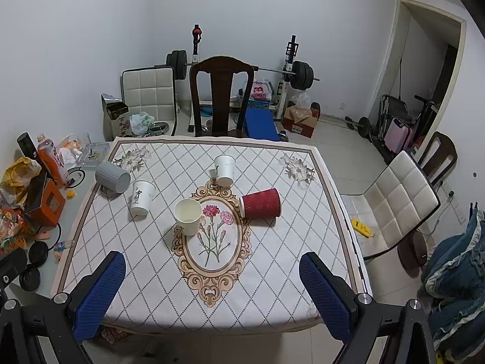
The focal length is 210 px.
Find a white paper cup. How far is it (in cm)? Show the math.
Position in the image: (144, 190)
Edges: (139, 215), (145, 180)
Apparent size = sqrt((145 - 139)^2 + (215 - 180)^2) = 36 px
True size ≈ 10.6 cm
Depth = focal length * true size / apparent size = 210 * 10.6 / 36 = 61.8 cm
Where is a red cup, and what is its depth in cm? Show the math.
Position in the image: (263, 203)
Edges: (239, 206), (280, 202)
Apparent size = sqrt((280 - 239)^2 + (206 - 202)^2) = 41 px
True size ≈ 11.6 cm
Depth = focal length * true size / apparent size = 210 * 11.6 / 41 = 59.4 cm
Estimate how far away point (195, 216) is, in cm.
52.0
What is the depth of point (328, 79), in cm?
212.6
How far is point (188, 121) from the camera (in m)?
2.324
